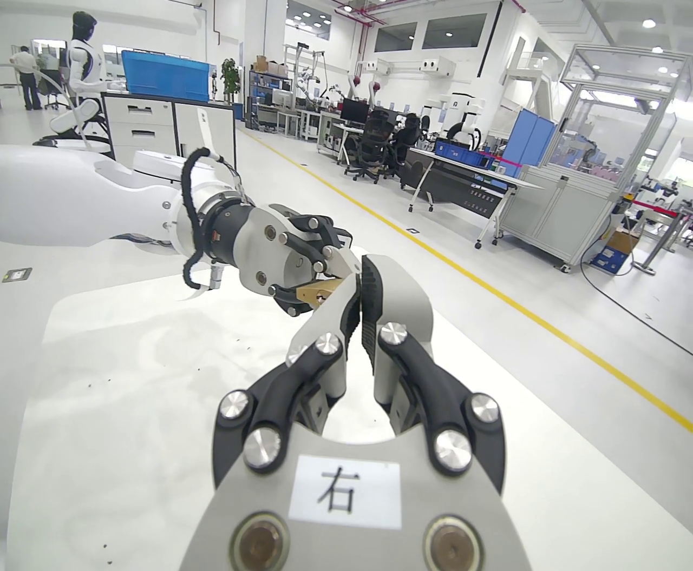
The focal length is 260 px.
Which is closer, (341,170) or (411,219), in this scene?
(411,219)

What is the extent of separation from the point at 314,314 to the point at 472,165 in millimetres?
3099

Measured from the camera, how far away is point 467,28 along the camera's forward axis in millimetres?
4656

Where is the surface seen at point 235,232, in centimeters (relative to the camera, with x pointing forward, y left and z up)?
(20.8, 8.9, 3.3)

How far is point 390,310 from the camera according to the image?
100 mm

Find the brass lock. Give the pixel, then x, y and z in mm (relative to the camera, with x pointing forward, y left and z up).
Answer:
[314, 292], at (185, 21, -13)

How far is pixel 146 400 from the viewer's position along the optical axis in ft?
0.938

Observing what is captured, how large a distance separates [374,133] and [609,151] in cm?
270.7

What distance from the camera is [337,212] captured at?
287.3 cm

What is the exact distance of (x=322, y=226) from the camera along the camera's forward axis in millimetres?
189

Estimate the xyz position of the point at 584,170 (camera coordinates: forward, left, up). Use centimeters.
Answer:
(238.7, -232.5, 100.7)

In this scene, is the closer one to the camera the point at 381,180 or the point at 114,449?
the point at 114,449

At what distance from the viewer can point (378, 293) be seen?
105mm

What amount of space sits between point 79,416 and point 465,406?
0.394 meters

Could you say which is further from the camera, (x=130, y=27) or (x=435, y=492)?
(x=130, y=27)

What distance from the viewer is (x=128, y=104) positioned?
1461 mm

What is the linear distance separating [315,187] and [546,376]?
3.093m

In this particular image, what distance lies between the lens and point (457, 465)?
0.052 meters
